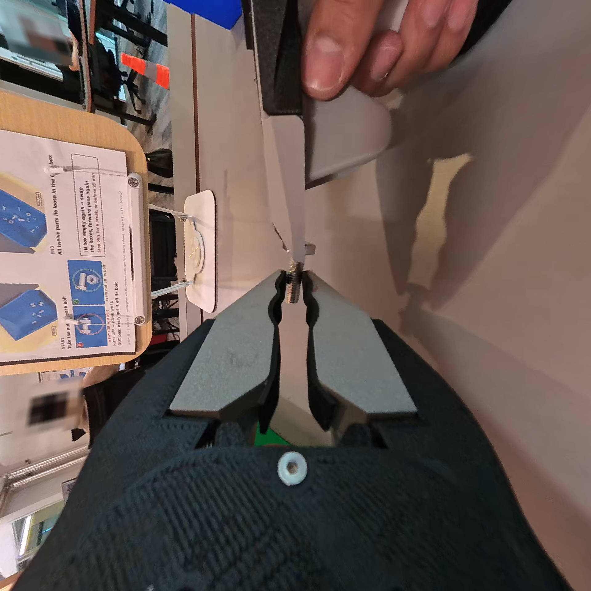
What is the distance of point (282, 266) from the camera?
30.0 centimetres

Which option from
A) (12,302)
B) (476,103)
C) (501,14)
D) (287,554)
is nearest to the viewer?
(287,554)

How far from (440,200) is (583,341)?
4.13 inches

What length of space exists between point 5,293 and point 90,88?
391.8 centimetres

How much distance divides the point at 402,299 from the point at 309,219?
12.7cm

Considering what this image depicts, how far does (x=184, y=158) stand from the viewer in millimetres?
536

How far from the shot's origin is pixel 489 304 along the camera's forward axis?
0.486 ft

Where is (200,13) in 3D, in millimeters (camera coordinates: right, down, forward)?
(-122, -360, 316)

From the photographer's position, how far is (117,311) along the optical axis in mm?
363

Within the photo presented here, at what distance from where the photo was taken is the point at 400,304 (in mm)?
190

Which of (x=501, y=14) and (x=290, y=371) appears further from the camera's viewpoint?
(x=290, y=371)

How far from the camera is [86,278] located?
0.341 meters

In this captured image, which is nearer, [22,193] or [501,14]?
[501,14]

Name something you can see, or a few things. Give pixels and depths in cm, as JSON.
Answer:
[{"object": "bolt", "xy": [293, 286], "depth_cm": 14.2}, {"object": "instruction sheet", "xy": [64, 249], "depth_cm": 32.5}]

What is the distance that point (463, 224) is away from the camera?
0.508 feet

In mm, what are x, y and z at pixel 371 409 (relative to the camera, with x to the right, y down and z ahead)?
(20, 30, 64)

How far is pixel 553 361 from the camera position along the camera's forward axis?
0.423 feet

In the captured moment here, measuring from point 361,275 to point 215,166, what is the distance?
0.349 metres
